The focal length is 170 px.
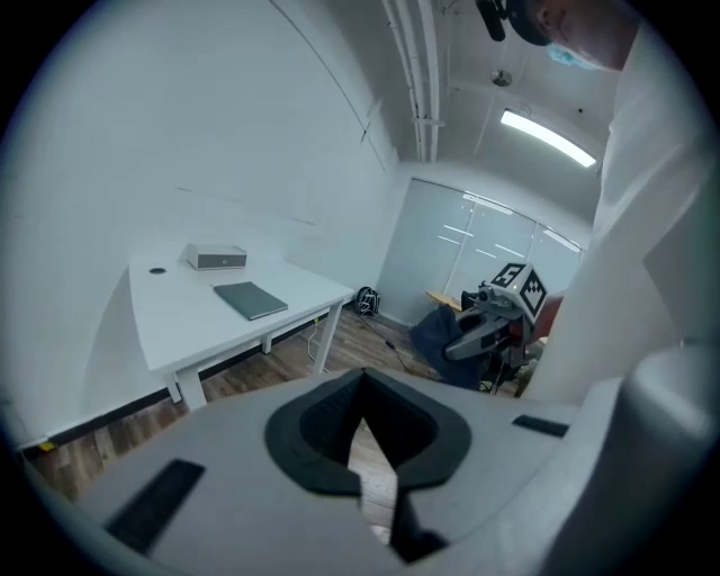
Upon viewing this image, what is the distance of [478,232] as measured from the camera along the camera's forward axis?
7.102ft

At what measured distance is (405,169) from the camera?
90.78 inches

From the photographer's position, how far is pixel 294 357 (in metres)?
1.244

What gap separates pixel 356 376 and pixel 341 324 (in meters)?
1.983

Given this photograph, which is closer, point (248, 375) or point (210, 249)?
point (210, 249)

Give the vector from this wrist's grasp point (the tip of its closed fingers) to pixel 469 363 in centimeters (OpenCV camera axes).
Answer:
(15.4, 6.0, 10.4)

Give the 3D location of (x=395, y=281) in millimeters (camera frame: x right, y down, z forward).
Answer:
(568, -87, 2710)

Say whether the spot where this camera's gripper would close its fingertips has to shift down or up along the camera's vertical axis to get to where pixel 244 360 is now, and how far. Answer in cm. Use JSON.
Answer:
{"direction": "down", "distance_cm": 46.4}

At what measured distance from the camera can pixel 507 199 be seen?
1.888 m

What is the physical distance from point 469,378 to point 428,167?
9.670 ft

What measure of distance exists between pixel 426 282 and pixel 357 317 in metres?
1.214

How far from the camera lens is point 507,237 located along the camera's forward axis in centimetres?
201.0

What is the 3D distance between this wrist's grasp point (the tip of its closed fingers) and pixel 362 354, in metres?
1.625

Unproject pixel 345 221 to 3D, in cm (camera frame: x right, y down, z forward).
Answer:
(-13.8, -63.7, 156.6)

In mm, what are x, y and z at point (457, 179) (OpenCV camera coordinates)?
(1456, -1623, 2096)

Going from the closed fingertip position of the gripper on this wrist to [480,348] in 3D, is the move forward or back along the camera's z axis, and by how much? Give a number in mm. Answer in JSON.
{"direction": "forward", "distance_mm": 92}

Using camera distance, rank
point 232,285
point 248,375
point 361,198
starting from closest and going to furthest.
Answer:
point 232,285 < point 248,375 < point 361,198

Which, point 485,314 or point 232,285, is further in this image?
point 232,285

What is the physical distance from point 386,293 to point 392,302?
17.8 centimetres

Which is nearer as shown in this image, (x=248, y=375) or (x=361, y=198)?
(x=248, y=375)

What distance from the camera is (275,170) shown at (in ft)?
2.359

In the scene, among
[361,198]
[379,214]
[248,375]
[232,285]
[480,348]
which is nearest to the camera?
[480,348]

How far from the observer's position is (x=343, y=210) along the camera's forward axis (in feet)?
4.791

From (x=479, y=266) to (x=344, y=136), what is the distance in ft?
7.916

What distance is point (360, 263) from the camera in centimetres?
230.7

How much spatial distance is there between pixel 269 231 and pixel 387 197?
6.635 ft

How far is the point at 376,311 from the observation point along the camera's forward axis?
257.7cm
